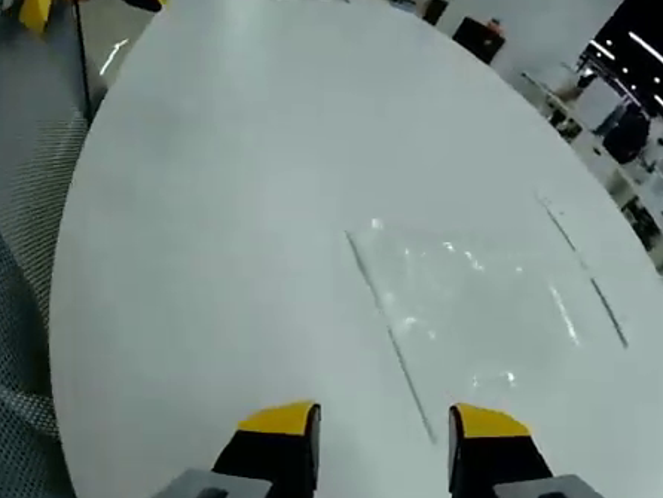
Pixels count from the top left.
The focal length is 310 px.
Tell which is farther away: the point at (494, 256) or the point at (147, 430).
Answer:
The point at (494, 256).
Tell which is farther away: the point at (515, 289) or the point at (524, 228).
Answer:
The point at (524, 228).
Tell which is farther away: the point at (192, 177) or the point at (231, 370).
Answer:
The point at (192, 177).
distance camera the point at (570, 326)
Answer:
Approximately 261 mm.
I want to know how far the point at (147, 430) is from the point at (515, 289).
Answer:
Approximately 312 mm.
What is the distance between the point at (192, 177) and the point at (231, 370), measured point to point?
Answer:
Approximately 146 mm.
